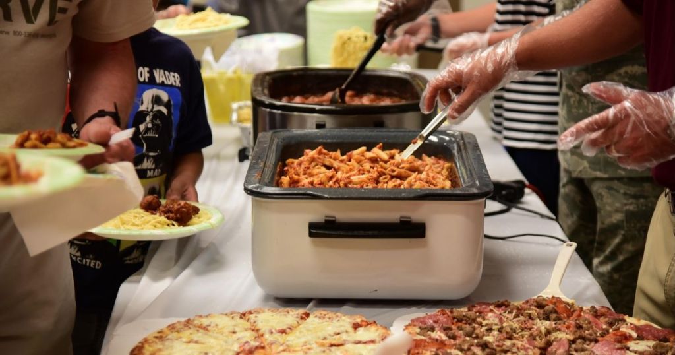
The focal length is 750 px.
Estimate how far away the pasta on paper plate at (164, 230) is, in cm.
165.9
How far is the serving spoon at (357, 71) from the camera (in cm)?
233.8
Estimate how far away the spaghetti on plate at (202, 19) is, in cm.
282.4
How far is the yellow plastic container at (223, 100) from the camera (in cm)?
283.4
